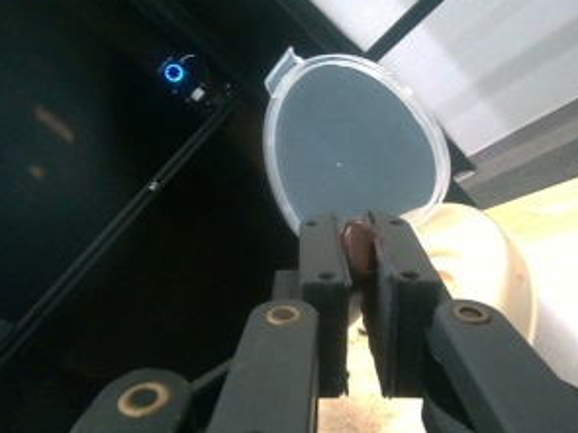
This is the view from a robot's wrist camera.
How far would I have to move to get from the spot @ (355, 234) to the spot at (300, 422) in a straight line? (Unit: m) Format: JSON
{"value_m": 0.061}
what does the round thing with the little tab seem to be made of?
translucent plastic
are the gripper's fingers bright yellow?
no, they're dark grey or black.
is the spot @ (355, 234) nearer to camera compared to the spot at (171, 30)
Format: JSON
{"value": true}
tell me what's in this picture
a dark gripper is holding something small and brownish in front of a round grey-blue lid and a pale rounded object, with a black surface and a glowing blue ring off to the left.
